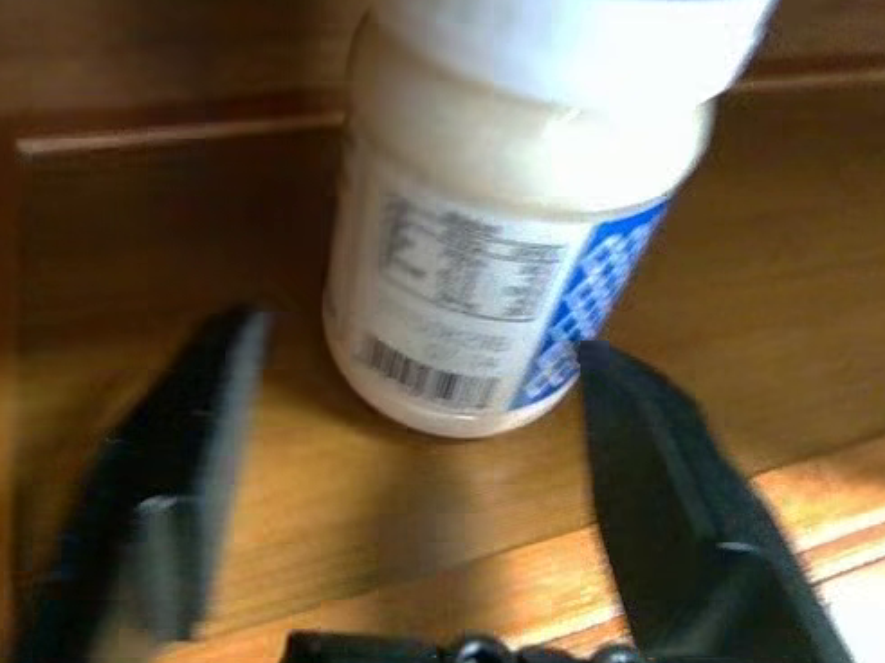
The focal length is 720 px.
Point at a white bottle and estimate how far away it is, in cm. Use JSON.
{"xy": [565, 4], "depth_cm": 8.1}
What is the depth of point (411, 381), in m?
0.130
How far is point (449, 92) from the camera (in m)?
0.094
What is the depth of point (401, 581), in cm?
12.3
